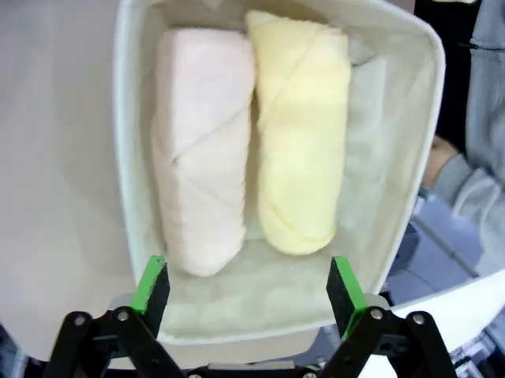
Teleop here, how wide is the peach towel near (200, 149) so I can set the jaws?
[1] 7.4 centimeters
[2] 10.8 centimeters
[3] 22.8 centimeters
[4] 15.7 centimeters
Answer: [1] 7.4 centimeters
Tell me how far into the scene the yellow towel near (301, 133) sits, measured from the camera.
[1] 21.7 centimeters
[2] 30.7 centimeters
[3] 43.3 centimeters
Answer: [1] 21.7 centimeters
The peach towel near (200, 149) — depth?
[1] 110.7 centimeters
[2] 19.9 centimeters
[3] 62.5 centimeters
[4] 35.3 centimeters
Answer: [2] 19.9 centimeters
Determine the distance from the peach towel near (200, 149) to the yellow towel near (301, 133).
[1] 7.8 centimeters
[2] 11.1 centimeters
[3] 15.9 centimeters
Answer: [1] 7.8 centimeters
